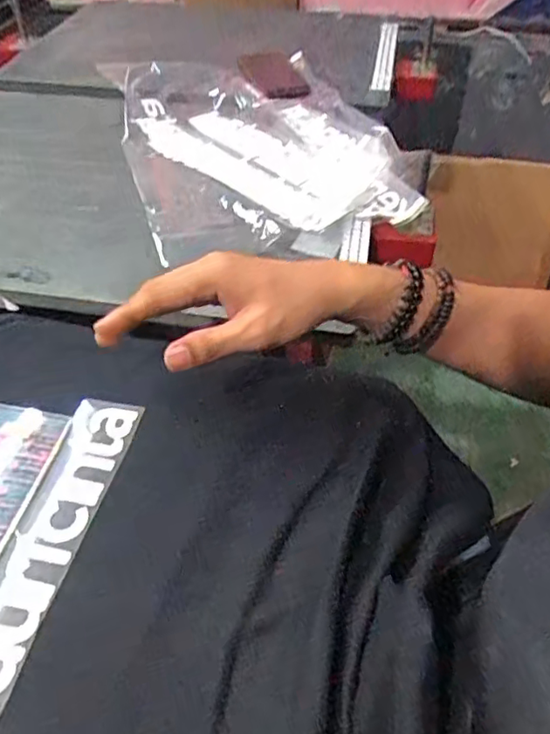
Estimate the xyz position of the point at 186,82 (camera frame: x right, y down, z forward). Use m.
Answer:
(-0.129, -0.412, 0.849)

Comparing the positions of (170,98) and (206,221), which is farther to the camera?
(170,98)

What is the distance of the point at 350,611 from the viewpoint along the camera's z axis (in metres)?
0.339

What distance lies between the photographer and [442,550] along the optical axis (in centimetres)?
38.3

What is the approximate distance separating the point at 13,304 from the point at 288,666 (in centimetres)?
43.4

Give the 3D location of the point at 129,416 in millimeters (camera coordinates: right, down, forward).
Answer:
(-111, 38, 447)

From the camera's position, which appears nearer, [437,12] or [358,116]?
[358,116]

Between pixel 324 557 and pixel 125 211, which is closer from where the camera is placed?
pixel 324 557

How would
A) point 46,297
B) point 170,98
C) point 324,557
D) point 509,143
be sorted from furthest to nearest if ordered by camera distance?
1. point 509,143
2. point 170,98
3. point 46,297
4. point 324,557

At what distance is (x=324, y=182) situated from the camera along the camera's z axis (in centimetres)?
70.3

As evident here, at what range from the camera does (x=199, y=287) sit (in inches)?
15.43

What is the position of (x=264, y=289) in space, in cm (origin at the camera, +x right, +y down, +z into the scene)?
(-0.7, -5.2, 39.0)

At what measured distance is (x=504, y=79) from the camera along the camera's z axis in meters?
1.429

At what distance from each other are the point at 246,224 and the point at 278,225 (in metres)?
0.036

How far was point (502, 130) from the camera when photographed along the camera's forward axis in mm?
1479

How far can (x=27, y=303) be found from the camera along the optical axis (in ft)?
1.908

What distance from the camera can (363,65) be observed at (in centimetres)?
102.2

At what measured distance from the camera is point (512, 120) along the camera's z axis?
4.803ft

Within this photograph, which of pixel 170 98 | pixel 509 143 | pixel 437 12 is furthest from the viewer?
pixel 509 143

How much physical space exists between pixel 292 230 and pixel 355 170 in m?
0.128

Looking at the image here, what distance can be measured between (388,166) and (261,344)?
37.6 cm

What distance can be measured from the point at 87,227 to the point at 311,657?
1.670 ft

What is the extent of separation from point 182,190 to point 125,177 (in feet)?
0.287
